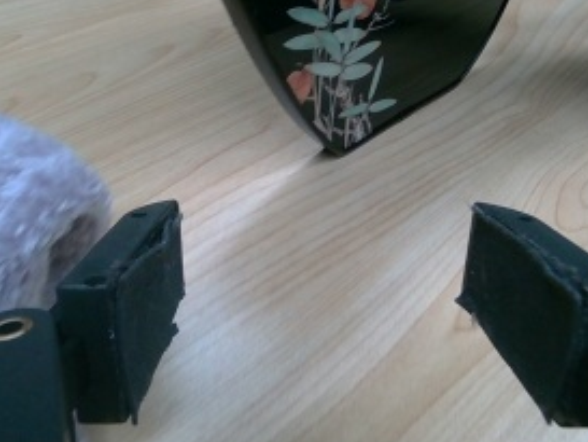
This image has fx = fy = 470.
[request] Distance from camera: which is greater, the point at [490, 277] or the point at [26, 67]?
[reply] point at [26, 67]
[request] Distance from camera: which is greater, the point at [37, 281] or the point at [218, 72]?
[reply] point at [218, 72]
[request] Distance from camera: which is greater, the point at [244, 175] or the point at [104, 199]?
[reply] point at [244, 175]
